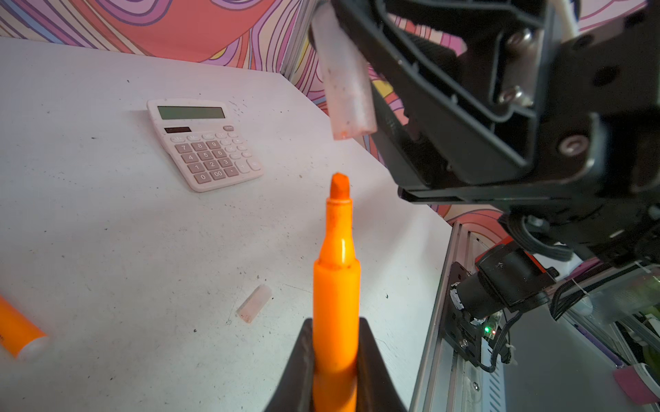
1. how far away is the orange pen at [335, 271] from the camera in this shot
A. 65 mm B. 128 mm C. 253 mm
A
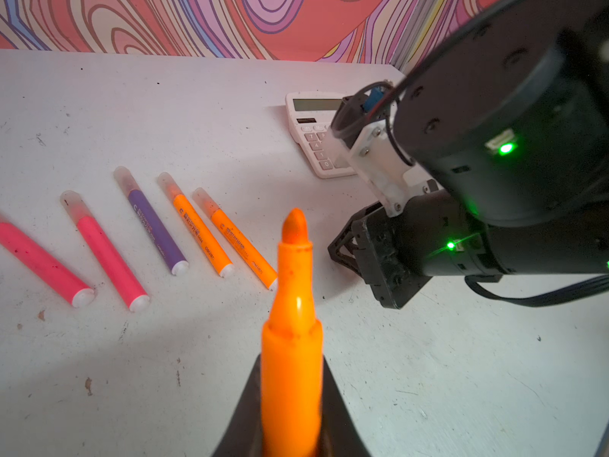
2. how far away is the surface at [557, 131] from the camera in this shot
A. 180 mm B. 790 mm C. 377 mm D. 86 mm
D
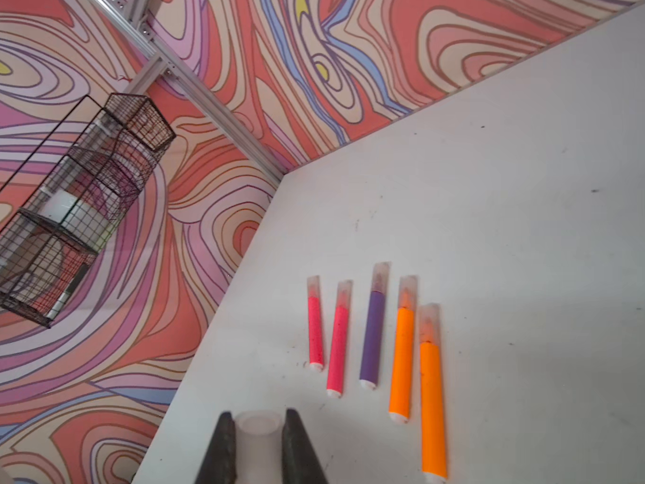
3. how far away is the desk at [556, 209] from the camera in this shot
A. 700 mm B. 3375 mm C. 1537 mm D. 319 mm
D
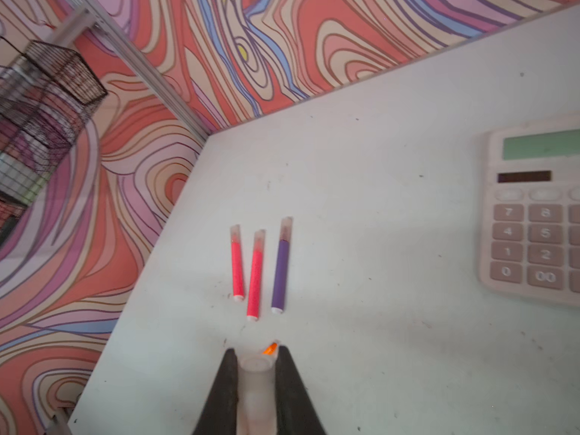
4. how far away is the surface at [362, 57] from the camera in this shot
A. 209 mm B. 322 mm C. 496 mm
C
